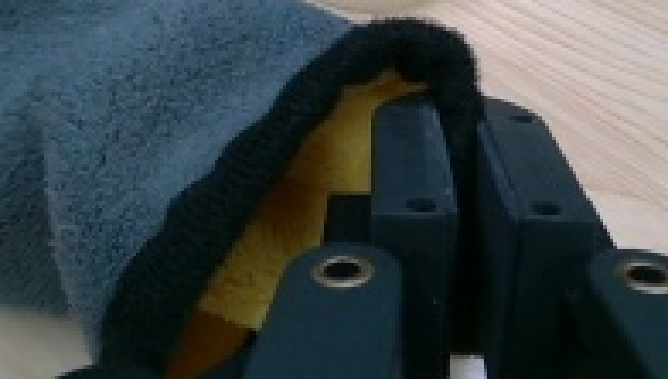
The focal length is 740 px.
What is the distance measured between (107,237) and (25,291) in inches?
2.91

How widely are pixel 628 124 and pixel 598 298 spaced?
0.475ft

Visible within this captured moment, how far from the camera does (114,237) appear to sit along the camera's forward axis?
0.286ft

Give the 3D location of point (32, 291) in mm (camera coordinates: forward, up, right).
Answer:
(151, -20, -58)

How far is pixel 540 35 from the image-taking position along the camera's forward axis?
8.47 inches

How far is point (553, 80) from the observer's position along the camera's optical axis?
205 millimetres

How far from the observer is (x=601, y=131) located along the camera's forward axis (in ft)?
0.64

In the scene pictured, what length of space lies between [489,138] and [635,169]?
0.12m

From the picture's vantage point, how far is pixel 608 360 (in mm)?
63

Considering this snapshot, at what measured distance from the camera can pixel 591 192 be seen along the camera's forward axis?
182mm

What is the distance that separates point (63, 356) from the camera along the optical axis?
0.15m

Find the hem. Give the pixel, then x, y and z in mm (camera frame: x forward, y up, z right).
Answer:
(420, 46), at (88, 17, 11)

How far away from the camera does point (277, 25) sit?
0.306ft

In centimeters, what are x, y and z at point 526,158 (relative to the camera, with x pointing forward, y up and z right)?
(8.5, 0.4, 2.3)

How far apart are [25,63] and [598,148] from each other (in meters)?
0.14
